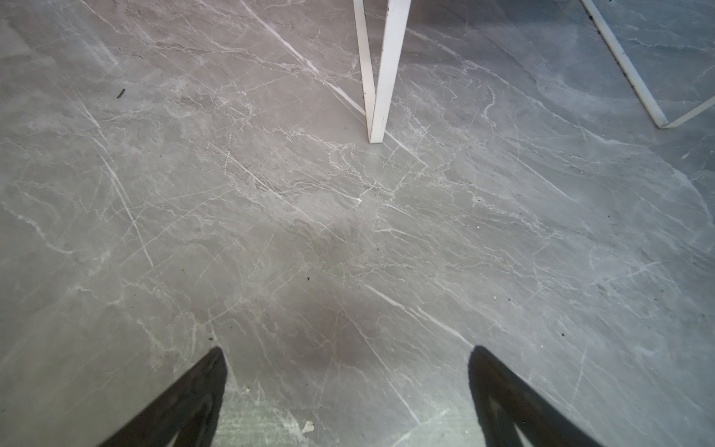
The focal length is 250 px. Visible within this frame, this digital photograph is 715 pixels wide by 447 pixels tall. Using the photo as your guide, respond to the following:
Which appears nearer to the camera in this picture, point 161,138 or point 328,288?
point 328,288

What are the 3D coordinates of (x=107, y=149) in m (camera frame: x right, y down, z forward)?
(-0.221, -0.060, 0.230)

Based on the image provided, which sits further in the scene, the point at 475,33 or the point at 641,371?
the point at 475,33

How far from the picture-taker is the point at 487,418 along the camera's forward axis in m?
0.085

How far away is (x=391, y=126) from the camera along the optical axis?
9.53 inches

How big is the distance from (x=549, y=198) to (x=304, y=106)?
23.7cm

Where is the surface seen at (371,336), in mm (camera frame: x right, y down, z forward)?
(16, 78, 178)

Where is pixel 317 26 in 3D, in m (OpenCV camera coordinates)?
(-0.036, -0.209, 0.291)

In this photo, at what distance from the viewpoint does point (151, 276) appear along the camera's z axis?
7.54 inches

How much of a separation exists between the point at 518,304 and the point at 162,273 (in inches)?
10.62

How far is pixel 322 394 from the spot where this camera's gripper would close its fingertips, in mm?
94

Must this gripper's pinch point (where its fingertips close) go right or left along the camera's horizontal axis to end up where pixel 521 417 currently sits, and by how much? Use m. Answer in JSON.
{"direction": "right", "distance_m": 0.048}

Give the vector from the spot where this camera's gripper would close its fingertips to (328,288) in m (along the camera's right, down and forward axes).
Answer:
(-0.015, -0.002, 0.095)

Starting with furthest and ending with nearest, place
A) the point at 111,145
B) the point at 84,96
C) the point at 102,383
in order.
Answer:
the point at 84,96 > the point at 111,145 > the point at 102,383

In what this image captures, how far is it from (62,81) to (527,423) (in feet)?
1.420

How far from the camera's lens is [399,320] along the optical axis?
0.598ft

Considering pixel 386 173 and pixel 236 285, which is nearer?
pixel 236 285

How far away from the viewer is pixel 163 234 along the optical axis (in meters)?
0.203

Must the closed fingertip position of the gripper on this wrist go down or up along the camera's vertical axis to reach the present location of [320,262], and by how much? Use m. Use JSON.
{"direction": "up", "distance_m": 0.020}

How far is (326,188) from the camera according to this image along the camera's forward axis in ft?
0.718

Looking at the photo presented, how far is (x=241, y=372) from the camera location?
170 mm

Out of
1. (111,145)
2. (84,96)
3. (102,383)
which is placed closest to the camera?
(102,383)

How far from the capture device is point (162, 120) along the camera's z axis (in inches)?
9.53

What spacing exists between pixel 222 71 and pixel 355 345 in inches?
11.10

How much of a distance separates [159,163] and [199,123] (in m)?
0.050

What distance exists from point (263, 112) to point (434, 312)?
0.746 ft

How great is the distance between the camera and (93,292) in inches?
7.36
